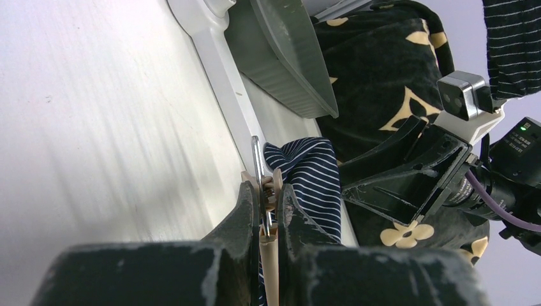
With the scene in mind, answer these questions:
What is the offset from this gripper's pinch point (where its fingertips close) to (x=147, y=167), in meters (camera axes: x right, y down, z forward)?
(-0.072, -0.011, 0.011)

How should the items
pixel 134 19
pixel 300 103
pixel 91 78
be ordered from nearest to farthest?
pixel 91 78
pixel 134 19
pixel 300 103

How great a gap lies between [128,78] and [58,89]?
45 millimetres

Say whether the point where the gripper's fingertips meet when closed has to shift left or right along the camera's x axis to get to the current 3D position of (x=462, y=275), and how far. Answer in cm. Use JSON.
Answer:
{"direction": "right", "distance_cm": 2.4}

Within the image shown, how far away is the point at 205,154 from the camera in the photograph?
215mm

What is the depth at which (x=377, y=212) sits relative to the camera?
28.8 centimetres

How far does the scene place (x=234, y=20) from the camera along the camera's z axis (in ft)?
0.865

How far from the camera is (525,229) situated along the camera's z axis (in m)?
0.295

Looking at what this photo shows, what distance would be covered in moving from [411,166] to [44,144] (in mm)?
280

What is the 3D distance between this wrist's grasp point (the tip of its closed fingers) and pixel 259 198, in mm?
30

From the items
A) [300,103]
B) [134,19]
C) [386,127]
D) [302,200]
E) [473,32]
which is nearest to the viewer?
[134,19]

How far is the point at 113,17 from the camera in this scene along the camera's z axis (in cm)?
17.0

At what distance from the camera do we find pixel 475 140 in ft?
0.865

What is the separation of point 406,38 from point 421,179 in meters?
0.430

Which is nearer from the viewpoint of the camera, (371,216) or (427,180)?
(427,180)

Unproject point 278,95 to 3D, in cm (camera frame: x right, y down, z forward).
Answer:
(0.5, -8.2, 38.8)

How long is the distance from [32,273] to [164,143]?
95mm

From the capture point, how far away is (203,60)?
0.807 ft

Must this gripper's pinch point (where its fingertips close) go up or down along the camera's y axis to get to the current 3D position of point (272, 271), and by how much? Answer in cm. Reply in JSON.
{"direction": "down", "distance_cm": 2.8}

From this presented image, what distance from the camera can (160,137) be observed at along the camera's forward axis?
0.177m

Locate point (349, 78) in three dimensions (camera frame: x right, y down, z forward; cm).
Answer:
(15.8, -15.8, 57.9)

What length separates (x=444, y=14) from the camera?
70.2 centimetres

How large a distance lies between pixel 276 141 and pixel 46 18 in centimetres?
26.2

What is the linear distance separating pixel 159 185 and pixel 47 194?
5.9cm

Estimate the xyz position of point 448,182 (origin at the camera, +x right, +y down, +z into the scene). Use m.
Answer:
(0.171, 0.028, 0.269)

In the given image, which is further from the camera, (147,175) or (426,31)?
(426,31)

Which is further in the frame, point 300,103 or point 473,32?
point 473,32
